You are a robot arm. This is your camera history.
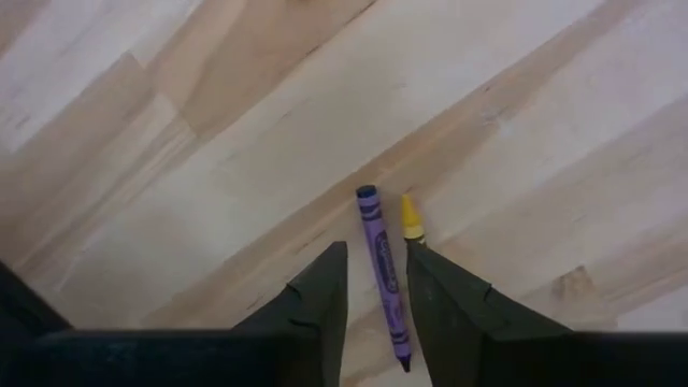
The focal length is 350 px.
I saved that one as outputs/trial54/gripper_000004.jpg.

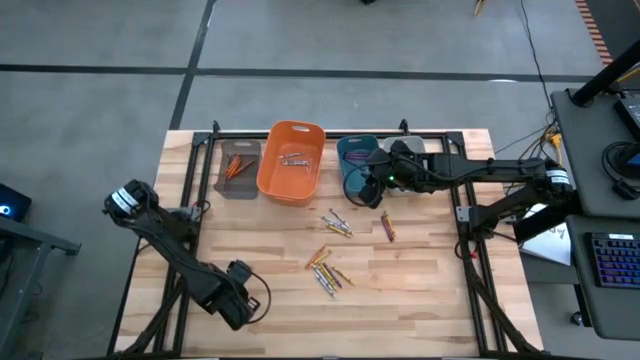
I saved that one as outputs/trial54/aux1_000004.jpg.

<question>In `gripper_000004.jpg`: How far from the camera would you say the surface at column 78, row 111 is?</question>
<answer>In camera coordinates, the surface at column 78, row 111 has a depth of 13.5 cm.</answer>
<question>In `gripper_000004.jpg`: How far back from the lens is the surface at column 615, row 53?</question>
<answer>Measured from the camera, the surface at column 615, row 53 is 12.4 cm away.</answer>
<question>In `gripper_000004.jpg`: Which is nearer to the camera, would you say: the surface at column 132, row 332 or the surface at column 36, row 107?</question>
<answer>Measured from the camera, the closer of the surface at column 132, row 332 and the surface at column 36, row 107 is the surface at column 132, row 332.</answer>
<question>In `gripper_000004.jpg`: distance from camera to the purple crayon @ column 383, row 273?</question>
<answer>The purple crayon @ column 383, row 273 appears at a camera distance of 14.2 cm.</answer>
